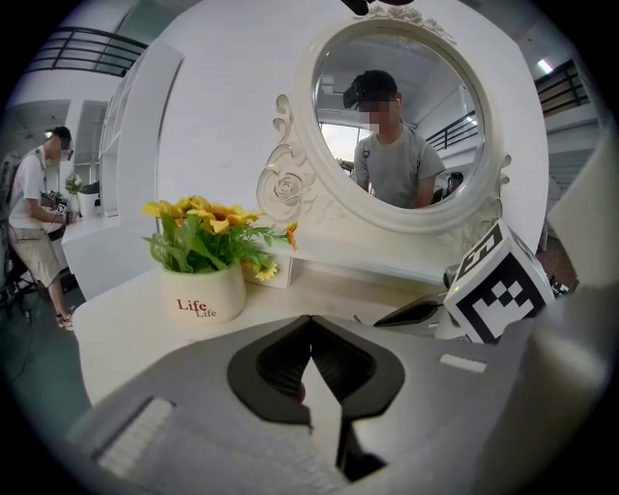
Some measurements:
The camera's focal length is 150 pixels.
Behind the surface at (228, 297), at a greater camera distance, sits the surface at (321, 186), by 5 inches.
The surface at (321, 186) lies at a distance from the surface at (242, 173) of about 9 inches.
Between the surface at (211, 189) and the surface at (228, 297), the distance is 17 inches.
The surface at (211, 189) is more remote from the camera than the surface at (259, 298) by 8 inches.
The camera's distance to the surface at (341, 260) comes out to 9 inches.
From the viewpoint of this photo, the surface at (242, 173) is 14 inches away.
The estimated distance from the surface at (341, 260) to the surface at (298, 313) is 4 inches.
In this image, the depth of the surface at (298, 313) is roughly 9 inches.
